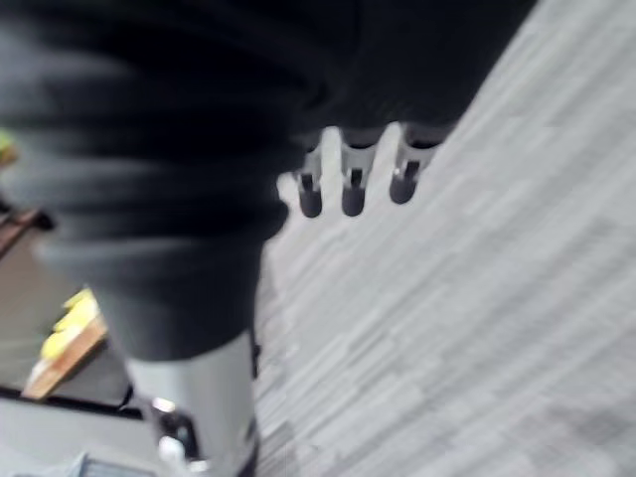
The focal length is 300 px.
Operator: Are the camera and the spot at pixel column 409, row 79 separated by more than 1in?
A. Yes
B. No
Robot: A
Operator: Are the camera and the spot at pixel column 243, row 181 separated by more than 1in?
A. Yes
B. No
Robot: A
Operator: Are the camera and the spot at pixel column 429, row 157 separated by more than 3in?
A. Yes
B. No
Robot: A
